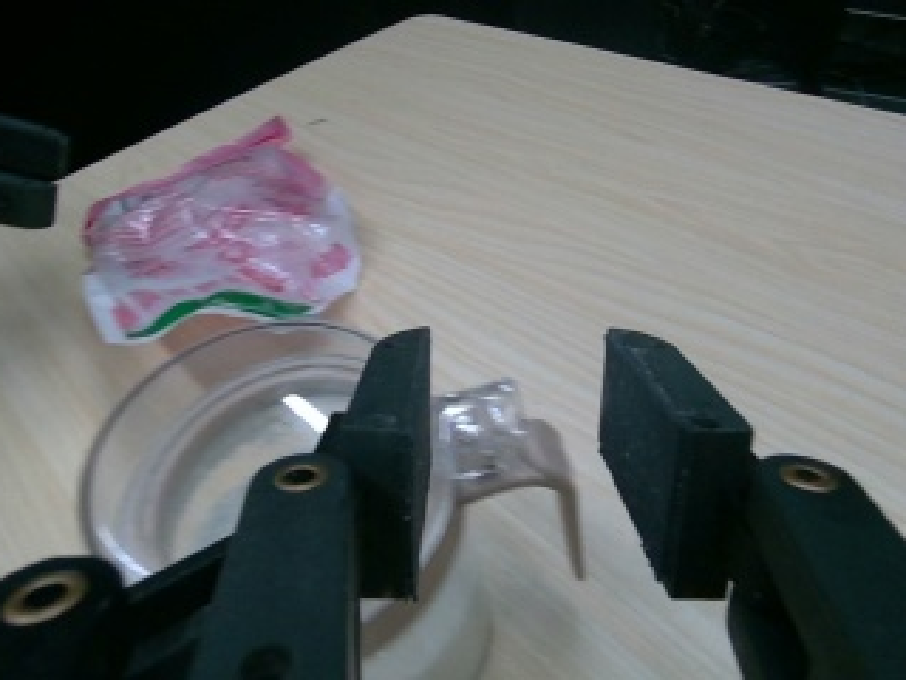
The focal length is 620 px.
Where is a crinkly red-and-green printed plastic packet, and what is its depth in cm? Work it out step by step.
Position in the image: (222, 239)
Endpoints: (90, 312), (338, 195)
Size in pixels = sqrt((338 - 90)^2 + (312 - 195)^2) = 274 px
Real size: about 14.7 cm
Depth = focal length * real size / size in pixels = 620 * 14.7 / 274 = 33.3 cm
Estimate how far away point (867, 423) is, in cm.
24.1
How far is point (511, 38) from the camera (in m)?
0.564
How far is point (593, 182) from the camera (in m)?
0.381
